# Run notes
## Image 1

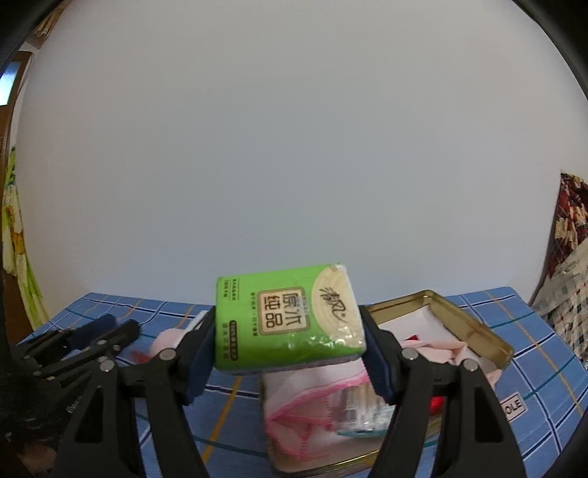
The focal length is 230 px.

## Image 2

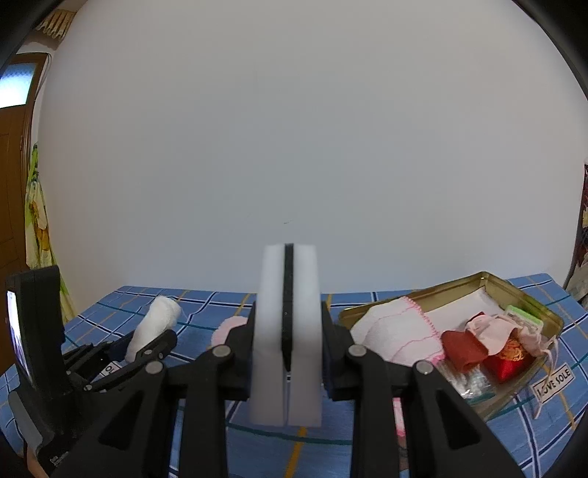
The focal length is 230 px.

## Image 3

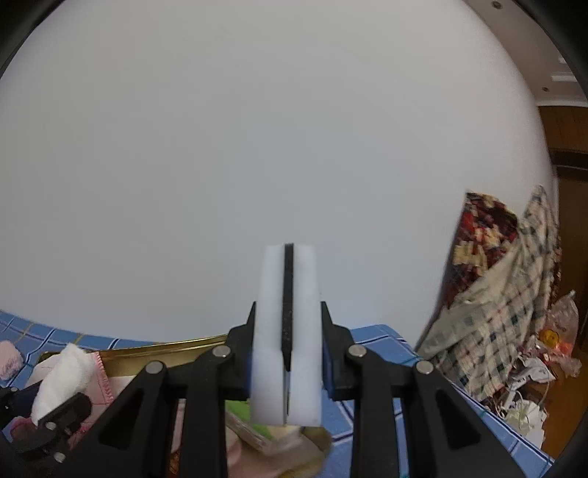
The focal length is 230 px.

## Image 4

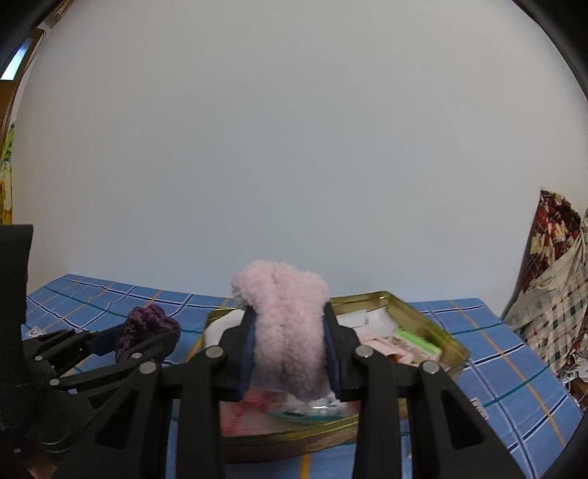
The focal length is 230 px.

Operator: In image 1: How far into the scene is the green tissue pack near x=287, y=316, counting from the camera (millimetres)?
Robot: 91 mm, roughly.
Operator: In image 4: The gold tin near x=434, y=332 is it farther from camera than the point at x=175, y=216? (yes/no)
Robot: no
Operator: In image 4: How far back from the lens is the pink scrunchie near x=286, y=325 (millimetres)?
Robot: I'd estimate 100 mm.
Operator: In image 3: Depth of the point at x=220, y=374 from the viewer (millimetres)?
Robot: Depth: 65 mm.
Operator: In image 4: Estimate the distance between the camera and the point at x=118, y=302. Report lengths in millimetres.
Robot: Roughly 373 mm.
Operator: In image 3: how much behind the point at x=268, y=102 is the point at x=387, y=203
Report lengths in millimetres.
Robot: Looks like 88 mm.
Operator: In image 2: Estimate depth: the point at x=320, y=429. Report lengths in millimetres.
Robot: About 159 mm from the camera.
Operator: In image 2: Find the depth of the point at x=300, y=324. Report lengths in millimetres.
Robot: Roughly 90 mm.
